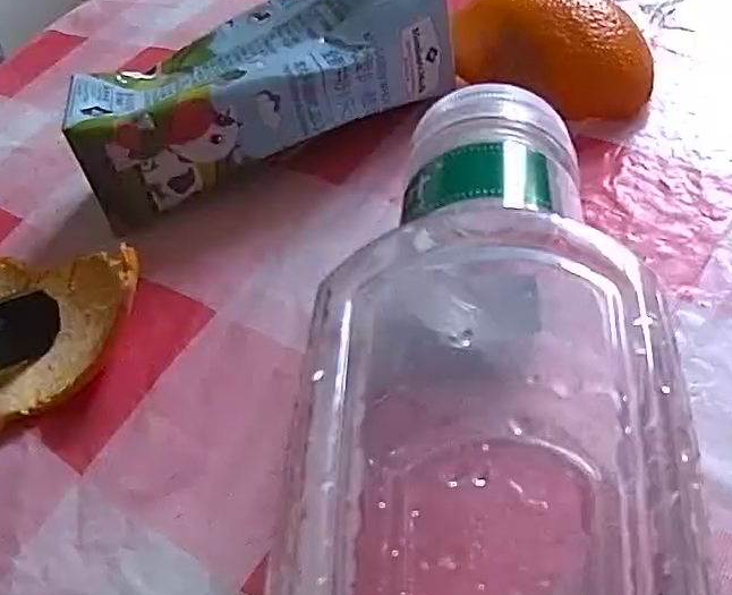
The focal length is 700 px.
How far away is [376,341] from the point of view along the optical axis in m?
0.10

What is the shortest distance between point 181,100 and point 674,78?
0.17 metres

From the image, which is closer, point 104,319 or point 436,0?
point 104,319

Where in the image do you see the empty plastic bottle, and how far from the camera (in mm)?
(500, 538), 80 mm

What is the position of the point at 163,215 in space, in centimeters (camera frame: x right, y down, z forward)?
(-6.6, -2.7, 21.9)

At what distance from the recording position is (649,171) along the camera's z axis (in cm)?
19.5

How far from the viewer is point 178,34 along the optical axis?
0.32 metres

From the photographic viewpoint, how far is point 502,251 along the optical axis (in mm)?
107

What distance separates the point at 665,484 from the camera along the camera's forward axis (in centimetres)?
8.2

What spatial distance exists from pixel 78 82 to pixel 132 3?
7.41 inches

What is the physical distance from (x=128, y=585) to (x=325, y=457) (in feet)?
0.24

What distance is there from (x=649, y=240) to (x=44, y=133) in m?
0.25

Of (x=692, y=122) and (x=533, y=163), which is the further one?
(x=692, y=122)

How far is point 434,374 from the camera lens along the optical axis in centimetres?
9.6

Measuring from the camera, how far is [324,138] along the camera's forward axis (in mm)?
231

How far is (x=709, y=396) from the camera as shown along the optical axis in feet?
0.46

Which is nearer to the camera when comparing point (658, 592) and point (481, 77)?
point (658, 592)

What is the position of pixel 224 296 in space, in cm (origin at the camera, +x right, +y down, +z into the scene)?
(-3.9, -0.1, 18.9)
